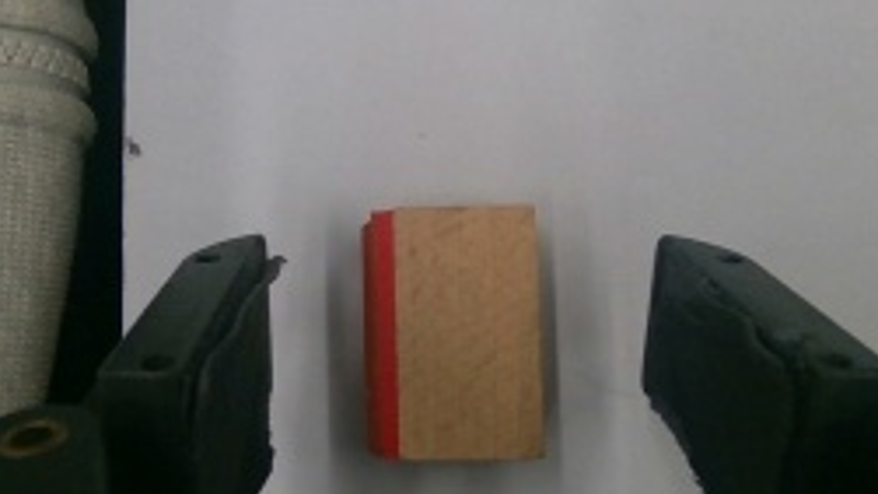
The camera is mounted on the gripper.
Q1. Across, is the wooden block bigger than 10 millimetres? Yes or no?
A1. yes

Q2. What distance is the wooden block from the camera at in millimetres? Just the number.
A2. 103

